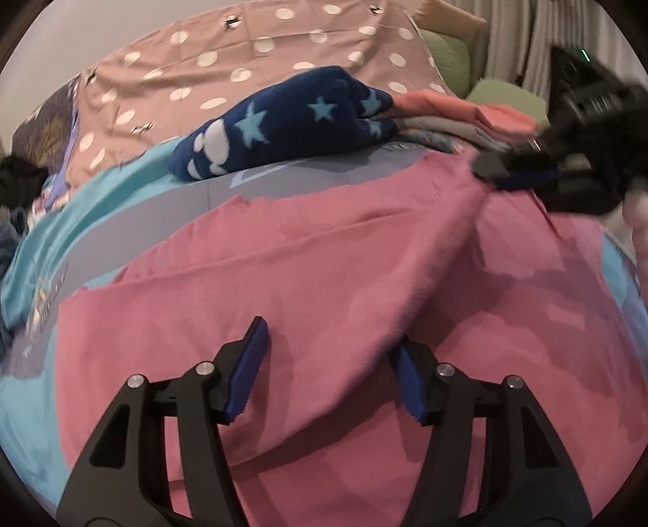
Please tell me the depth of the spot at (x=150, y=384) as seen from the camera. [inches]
The depth is 2.5 inches.
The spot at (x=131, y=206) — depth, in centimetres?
24.1 centimetres from the camera.
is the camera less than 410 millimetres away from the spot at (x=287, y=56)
No
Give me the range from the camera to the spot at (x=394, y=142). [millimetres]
290 millimetres.
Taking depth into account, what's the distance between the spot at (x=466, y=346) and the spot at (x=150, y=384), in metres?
Approximately 0.143 metres.
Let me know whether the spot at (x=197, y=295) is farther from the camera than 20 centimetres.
No
